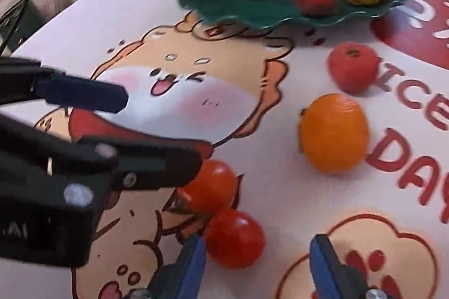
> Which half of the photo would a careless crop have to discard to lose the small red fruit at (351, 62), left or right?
right
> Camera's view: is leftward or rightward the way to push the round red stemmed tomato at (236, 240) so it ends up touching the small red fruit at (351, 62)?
rightward
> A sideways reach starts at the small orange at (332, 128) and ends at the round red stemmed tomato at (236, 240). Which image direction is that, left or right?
left
